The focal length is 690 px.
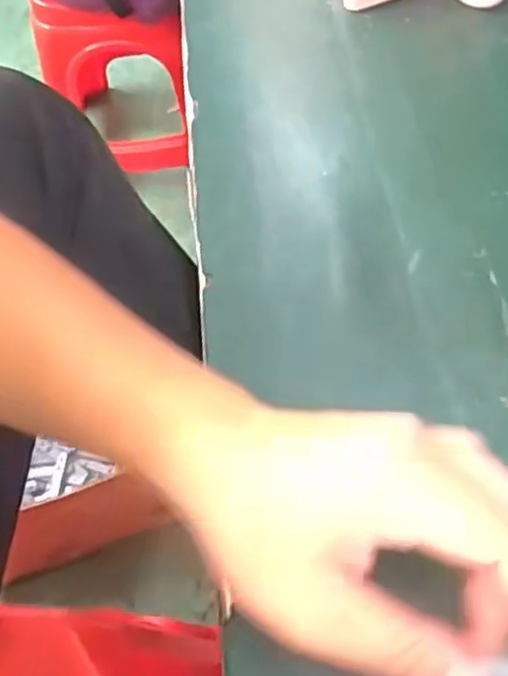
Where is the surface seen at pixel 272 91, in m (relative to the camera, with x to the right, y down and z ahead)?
(0.014, -0.195, 0.518)

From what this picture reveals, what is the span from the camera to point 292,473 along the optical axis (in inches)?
10.36

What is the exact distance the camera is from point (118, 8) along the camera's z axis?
41.49 inches

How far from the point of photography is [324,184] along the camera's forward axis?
46.9 cm

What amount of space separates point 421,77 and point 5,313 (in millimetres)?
364

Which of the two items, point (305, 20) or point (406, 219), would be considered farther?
point (305, 20)

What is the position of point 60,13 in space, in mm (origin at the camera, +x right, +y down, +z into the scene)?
(-331, -554, 1125)

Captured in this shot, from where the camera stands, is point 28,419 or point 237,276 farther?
point 237,276

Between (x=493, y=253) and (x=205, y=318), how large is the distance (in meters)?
0.187

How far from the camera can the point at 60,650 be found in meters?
0.564

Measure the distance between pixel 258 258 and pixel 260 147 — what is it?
0.321 feet

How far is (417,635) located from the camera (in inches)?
10.20

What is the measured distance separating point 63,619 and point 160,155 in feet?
3.107

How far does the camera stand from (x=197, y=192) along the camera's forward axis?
1.568 feet

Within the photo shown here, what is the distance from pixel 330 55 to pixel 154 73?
4.103ft

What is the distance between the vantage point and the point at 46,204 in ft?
1.500

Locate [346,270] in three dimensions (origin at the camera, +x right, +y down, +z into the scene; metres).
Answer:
(0.059, -0.044, 0.434)

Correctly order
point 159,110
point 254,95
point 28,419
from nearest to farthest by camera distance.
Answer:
point 28,419
point 254,95
point 159,110

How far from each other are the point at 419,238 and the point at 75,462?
2.545 ft

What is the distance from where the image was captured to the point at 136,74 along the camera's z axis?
168.8 centimetres

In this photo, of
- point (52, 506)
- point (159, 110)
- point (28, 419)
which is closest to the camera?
point (28, 419)

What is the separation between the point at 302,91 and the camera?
51.3 centimetres
